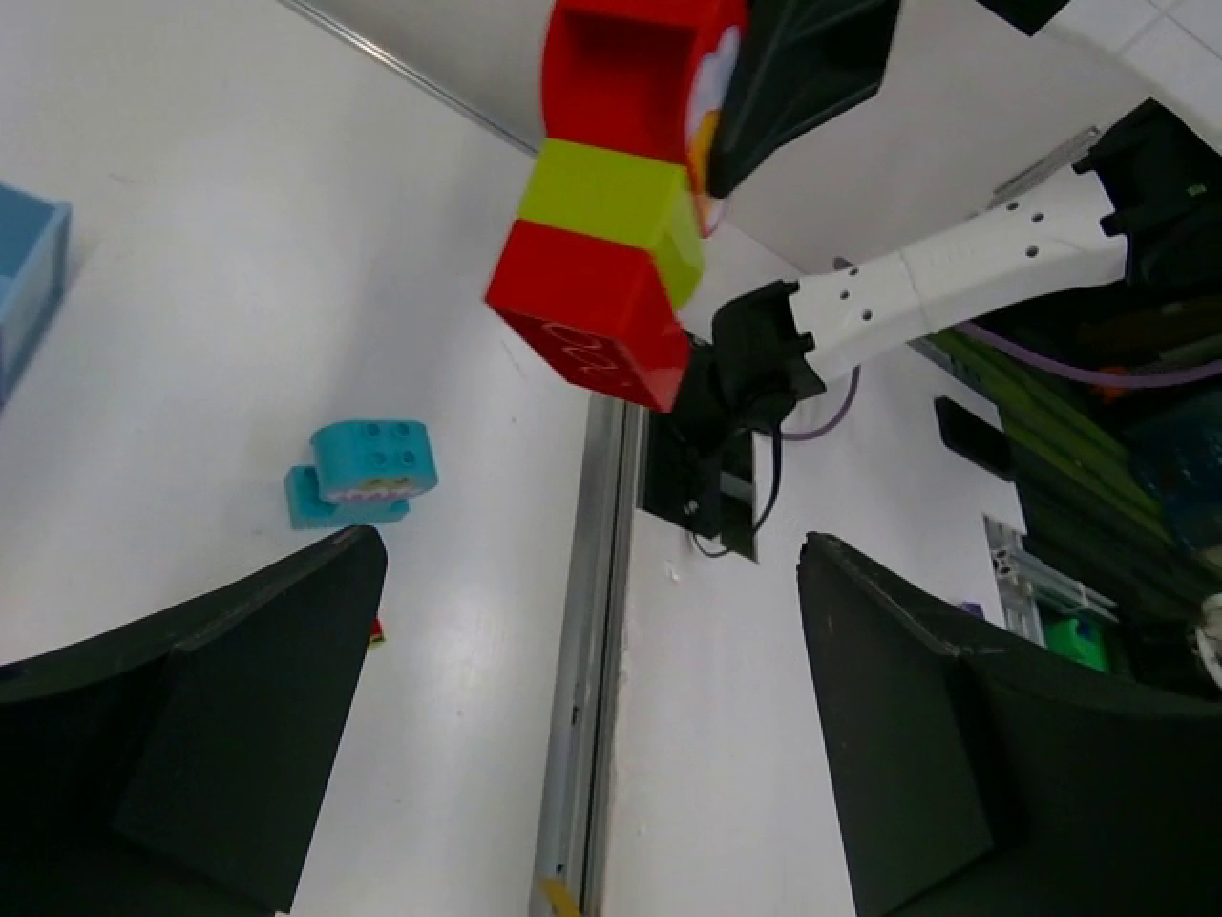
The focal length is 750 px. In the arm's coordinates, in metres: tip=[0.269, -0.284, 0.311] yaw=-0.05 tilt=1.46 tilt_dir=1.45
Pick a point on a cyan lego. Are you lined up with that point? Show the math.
Cyan lego: at (371, 463)
Going straight down, the gripper lands at: (266, 769)
Offset right in the picture ≈ 0.003 m
Offset up in the picture ≈ 0.134 m
Picture right, in the arm's axes = (cos(yaw), sin(yaw)) = (cos(-0.05), sin(-0.05)) = (0.999, -0.050)
Picture up, in the arm's axes = (-sin(yaw), cos(yaw)) = (0.050, 0.999)
Move = offset right · picture right + offset up · picture up = 0.003 · (0.999, -0.050) + 0.134 · (0.050, 0.999) = (0.010, 0.134) m
Goal = tip + move = (0.269, -0.284) + (0.010, 0.134) = (0.279, -0.150) m
Length of the move = √(0.010² + 0.134²) = 0.134 m
Lined up (within 0.02 m)? 0.134 ≥ 0.02, so no
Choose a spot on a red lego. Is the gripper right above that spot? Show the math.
Red lego: at (583, 297)
Going straight down, the gripper lands at: (266, 769)
Offset right in the picture ≈ -0.012 m (as if seen from straight overhead; perspective puts the point's pixel right of the landing spot)
Offset up in the picture ≈ 0.045 m
Picture right, in the arm's axes = (cos(yaw), sin(yaw)) = (cos(-0.05), sin(-0.05)) = (0.999, -0.050)
Picture up, in the arm's axes = (-sin(yaw), cos(yaw)) = (0.050, 0.999)
Move = offset right · picture right + offset up · picture up = -0.012 · (0.999, -0.050) + 0.045 · (0.050, 0.999) = (-0.010, 0.046) m
Goal = tip + move = (0.269, -0.284) + (-0.010, 0.046) = (0.259, -0.238) m
Length of the move = √((-0.010)² + 0.046²) = 0.047 m
Lined up (within 0.02 m)? 0.047 ≥ 0.02, so no
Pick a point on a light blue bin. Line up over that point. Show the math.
Light blue bin: at (35, 224)
Going straight down, the gripper lands at: (266, 769)
Offset right in the picture ≈ -0.170 m
Offset up in the picture ≈ 0.220 m
Picture right, in the arm's axes = (cos(yaw), sin(yaw)) = (cos(-0.05), sin(-0.05)) = (0.999, -0.050)
Picture up, in the arm's axes = (-sin(yaw), cos(yaw)) = (0.050, 0.999)
Move = offset right · picture right + offset up · picture up = -0.170 · (0.999, -0.050) + 0.220 · (0.050, 0.999) = (-0.159, 0.228) m
Goal = tip + move = (0.269, -0.284) + (-0.159, 0.228) = (0.110, -0.056) m
Length of the move = √((-0.159)² + 0.228²) = 0.278 m
Lined up before the move (within 0.02 m)? 0.278 ≥ 0.02, so no
